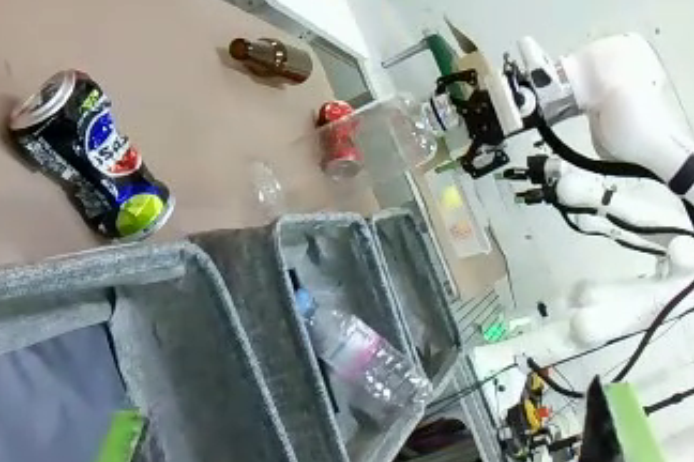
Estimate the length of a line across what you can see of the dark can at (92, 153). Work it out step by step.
True size ~ 12.9 cm
Endpoints: (34, 94), (161, 225)
Size in pixels = sqrt((161 - 34)**2 + (225 - 94)**2) = 182 px
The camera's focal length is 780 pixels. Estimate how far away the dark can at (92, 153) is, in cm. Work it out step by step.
Distance = focal length * true size / size in pixels = 780 * 12.9 / 182 = 55.3 cm
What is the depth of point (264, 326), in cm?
55.7
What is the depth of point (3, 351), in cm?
41.8
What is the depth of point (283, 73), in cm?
103.3
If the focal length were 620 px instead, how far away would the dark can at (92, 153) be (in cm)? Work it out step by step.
Distance = focal length * true size / size in pixels = 620 * 12.9 / 182 = 43.9 cm
